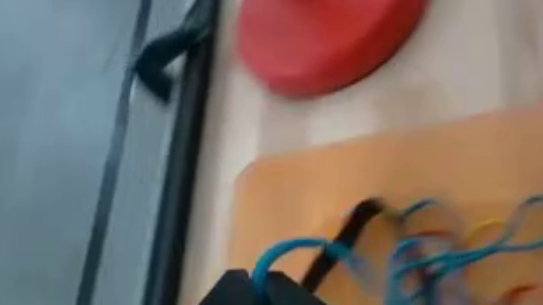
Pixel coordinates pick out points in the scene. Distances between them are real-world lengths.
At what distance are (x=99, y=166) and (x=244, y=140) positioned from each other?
168.7 centimetres

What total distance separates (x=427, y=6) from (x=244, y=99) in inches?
5.58

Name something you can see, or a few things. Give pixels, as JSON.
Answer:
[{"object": "blue rubber band", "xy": [282, 245]}]

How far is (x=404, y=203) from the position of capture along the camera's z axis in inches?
12.96

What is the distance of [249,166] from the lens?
404 millimetres

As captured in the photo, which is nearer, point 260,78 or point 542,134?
point 542,134

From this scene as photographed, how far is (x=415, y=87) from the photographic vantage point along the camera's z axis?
14.36 inches

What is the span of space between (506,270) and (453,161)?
0.069m

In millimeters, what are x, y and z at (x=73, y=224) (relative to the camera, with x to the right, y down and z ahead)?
(-697, 252, 1927)

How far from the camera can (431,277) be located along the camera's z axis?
0.281 m

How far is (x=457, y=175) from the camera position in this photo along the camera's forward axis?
321mm

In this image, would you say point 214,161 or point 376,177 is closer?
point 376,177

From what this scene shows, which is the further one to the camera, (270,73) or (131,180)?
(131,180)

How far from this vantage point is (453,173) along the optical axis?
12.69 inches

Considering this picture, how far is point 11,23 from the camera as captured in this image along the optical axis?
3015 mm

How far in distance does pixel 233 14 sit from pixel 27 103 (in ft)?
7.549

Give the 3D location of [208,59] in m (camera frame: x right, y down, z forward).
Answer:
(-0.053, -0.077, 0.478)

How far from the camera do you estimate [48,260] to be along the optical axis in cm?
191.4
